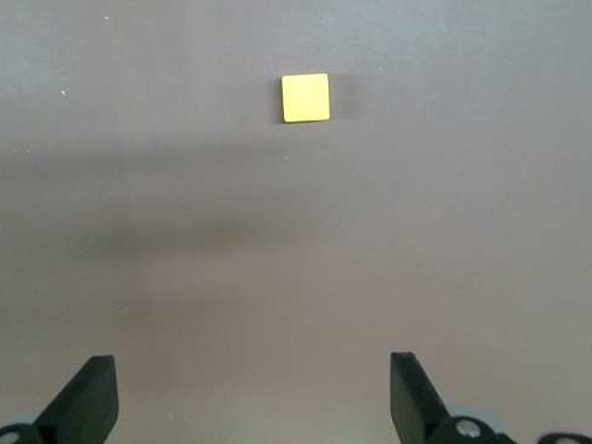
Tell me how the hand must move, in its own frame, to be at the yellow block at column 303, row 93. [inches] 1.4 in right, then 5.0 in up, then 13.9 in forward
